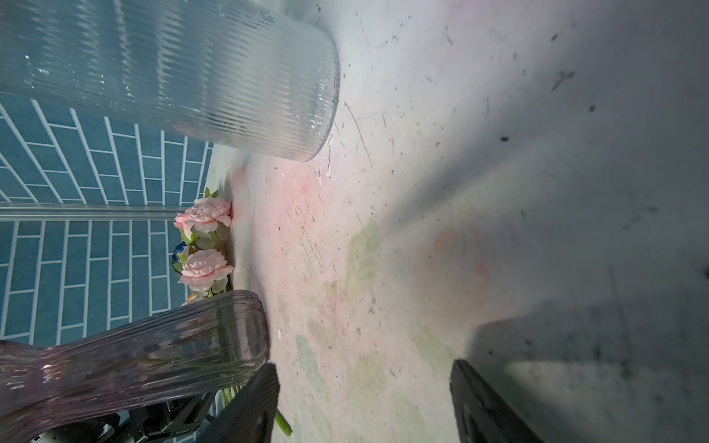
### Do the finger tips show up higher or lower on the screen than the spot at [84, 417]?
higher

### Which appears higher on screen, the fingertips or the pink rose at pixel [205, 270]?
the pink rose at pixel [205, 270]

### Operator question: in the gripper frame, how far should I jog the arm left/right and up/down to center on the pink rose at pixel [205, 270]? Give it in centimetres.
24.5 cm left, then 14.5 cm down

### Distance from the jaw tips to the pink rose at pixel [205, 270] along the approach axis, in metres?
about 0.263 m

